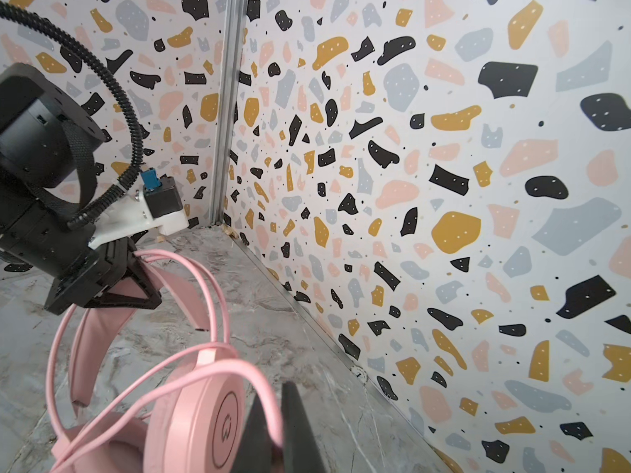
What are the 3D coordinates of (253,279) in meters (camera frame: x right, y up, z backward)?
(-0.160, -0.102, -0.686)

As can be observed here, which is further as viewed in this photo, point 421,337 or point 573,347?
point 421,337

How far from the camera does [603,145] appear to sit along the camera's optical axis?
33.5 centimetres

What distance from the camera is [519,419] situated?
442 millimetres

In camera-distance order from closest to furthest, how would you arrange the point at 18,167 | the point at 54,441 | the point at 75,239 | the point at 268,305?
the point at 18,167, the point at 75,239, the point at 54,441, the point at 268,305

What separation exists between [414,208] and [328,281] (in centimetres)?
24.4

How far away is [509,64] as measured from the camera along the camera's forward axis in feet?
1.20

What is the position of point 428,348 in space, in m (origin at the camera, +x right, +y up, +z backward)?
(0.189, -0.181, -0.511)

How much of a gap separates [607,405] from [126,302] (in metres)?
0.57

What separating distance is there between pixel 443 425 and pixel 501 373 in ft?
0.51

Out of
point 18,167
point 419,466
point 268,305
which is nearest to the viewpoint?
point 18,167

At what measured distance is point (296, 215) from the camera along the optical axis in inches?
25.49

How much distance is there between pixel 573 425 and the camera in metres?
0.40

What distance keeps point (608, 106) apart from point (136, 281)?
0.52 m

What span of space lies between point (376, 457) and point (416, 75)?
0.56 metres

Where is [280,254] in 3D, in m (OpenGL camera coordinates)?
(-0.096, -0.045, -0.715)

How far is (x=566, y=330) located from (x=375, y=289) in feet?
0.84

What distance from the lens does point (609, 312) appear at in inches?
14.20

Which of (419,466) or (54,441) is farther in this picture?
(419,466)

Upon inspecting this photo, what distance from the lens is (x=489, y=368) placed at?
454 millimetres

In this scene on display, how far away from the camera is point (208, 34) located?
1.934 feet

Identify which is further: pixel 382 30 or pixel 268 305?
pixel 268 305

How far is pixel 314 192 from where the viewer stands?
0.59m
